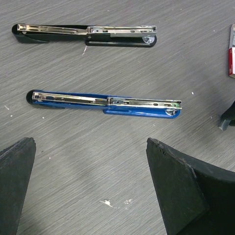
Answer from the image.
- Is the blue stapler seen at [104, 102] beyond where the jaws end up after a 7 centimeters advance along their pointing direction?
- yes
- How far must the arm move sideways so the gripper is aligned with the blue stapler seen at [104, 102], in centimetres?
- The lateral offset of the blue stapler seen at [104, 102] from the gripper fingertips is 2.2 centimeters to the right.
